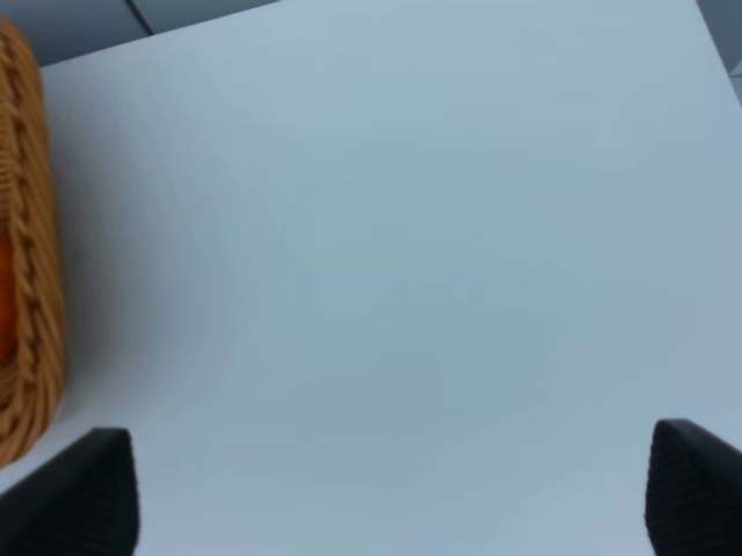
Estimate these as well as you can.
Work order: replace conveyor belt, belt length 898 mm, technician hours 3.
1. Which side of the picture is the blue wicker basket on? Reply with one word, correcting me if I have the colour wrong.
Brown
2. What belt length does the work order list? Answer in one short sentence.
The work order lists a belt length of 898 mm.
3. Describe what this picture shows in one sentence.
A mostly bare, pale tabletop is seen from above, with part of a woven basket holding something orange at the left edge and dark gripper fingertips in the two bottom corners.
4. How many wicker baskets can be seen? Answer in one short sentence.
There is one wicker basket.
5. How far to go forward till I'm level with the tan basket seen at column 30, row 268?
168 mm from the fingertips.
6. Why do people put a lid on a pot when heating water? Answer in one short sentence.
A lid keeps the heat in so the water boils sooner.
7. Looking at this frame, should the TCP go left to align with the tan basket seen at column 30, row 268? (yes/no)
yes
